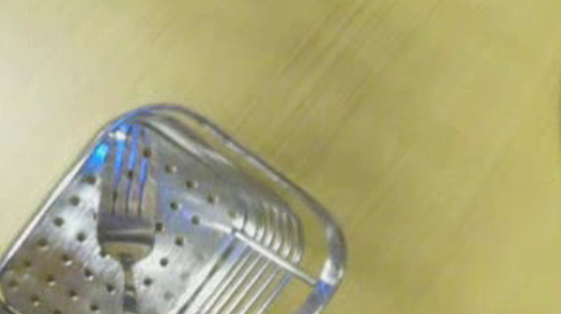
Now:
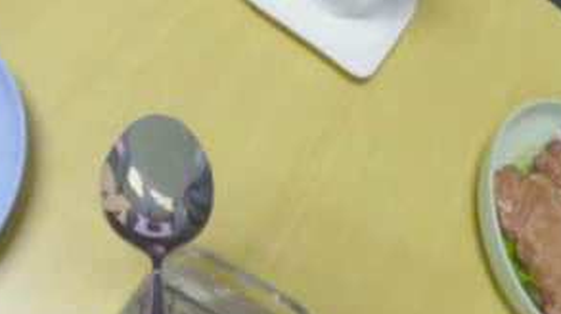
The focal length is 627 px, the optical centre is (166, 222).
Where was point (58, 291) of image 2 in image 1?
[5, 109]
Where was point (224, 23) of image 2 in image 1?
out of view
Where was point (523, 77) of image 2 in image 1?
out of view
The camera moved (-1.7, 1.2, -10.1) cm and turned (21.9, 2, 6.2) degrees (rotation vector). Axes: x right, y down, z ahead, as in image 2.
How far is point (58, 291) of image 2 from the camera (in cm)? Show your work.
Same point in image 1: (5, 109)
Lens distortion: too large to triangulate
Depth ≈ 34.2 cm
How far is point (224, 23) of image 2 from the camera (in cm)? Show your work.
Same point in image 1: out of view, so can't triangulate
Depth ≈ 41.9 cm
